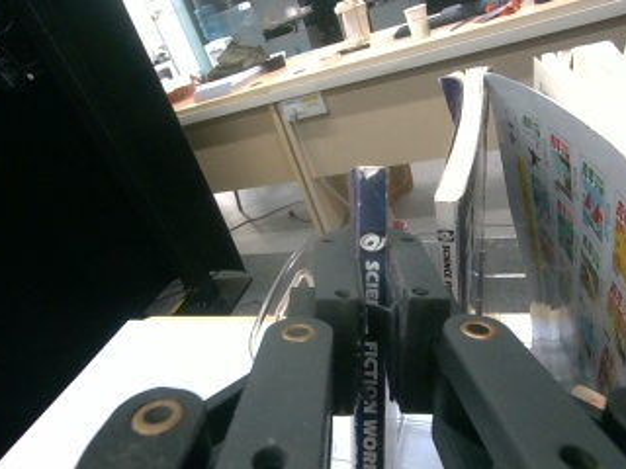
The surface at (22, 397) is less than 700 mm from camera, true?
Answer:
No
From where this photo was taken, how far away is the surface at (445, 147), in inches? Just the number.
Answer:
61.1
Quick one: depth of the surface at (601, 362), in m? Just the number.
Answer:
0.188
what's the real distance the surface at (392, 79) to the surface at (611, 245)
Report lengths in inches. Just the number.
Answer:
55.8
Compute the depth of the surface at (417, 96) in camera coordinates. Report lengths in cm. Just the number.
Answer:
146.7
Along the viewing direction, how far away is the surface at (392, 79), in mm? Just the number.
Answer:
1457
